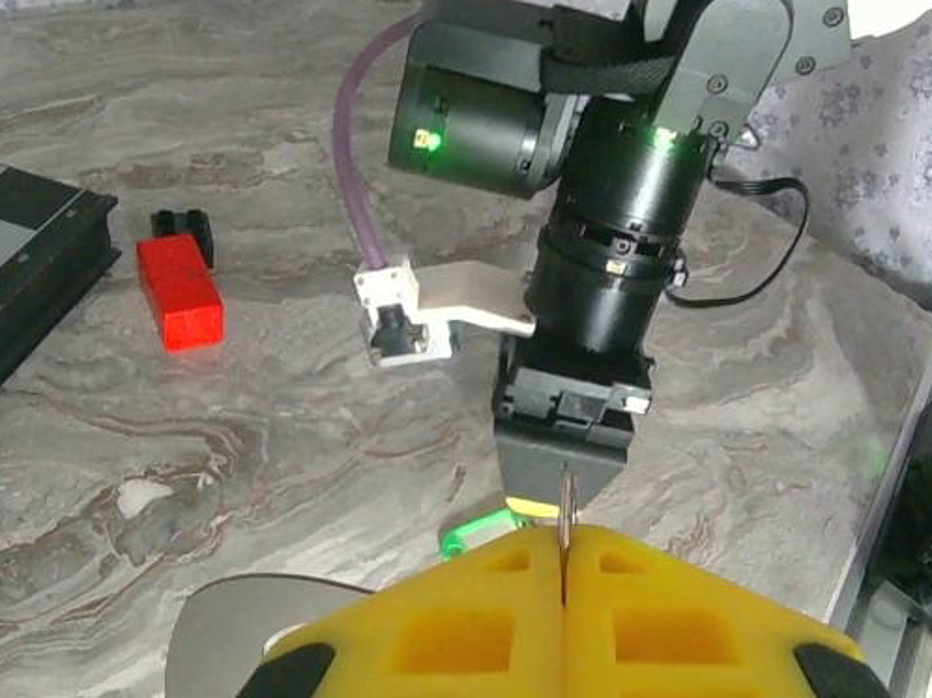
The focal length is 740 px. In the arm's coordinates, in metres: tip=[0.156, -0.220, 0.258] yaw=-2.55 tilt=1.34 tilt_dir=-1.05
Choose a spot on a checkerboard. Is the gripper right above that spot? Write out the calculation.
Checkerboard: at (27, 246)
Where the gripper would land: below the picture
Error right in the picture ~ -0.215 m
Error up in the picture ~ 0.242 m
Picture right, in the arm's axes = (cos(yaw), sin(yaw)) = (cos(-2.55), sin(-2.55)) = (-0.830, -0.558)
Picture up, in the arm's axes = (-sin(yaw), cos(yaw)) = (0.558, -0.830)
Move = error right * picture right + error up * picture up = -0.215 * (-0.830, -0.558) + 0.242 * (0.558, -0.830) = (0.313, -0.081) m
New position = tip + move = (0.156, -0.220) + (0.313, -0.081) = (0.469, -0.301) m
Length of the move = sqrt(0.313**2 + (-0.081)**2) = 0.323 m
Lined up (within 0.02 m)? 0.323 >= 0.02, so no
